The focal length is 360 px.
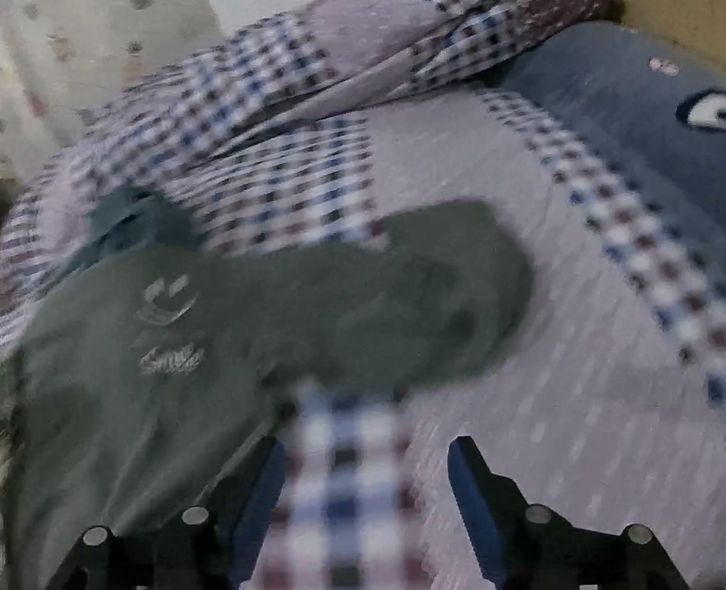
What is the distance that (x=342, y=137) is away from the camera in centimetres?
63.3

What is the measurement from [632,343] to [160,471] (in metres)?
0.423

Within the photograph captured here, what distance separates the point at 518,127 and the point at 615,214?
266mm

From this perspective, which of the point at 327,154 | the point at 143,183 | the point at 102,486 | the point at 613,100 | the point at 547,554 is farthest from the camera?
the point at 143,183

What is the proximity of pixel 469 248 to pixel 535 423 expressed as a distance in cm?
17.0

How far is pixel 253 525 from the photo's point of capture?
0.235 ft

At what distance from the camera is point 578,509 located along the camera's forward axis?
0.564 ft

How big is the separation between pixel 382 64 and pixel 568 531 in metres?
0.755

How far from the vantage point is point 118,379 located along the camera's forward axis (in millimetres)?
322

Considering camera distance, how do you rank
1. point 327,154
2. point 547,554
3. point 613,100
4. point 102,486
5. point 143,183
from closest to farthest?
point 547,554 < point 102,486 < point 613,100 < point 327,154 < point 143,183

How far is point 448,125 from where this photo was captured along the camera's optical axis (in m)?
0.583

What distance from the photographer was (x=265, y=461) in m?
0.092

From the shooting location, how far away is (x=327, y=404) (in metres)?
0.291

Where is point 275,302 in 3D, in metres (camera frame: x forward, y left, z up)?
(0.347, 0.085, -0.006)

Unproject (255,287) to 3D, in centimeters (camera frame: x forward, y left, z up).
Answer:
(35.6, 10.8, 0.9)

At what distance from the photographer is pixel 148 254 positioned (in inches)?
13.92

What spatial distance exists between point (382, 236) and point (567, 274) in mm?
203

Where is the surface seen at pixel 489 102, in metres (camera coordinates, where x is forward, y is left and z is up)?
(0.645, -0.253, 0.406)

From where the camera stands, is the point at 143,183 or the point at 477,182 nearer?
the point at 477,182

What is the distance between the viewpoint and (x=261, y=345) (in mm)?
323

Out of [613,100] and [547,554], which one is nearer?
[547,554]

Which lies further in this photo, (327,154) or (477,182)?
(327,154)

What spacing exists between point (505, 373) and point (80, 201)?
3.184ft
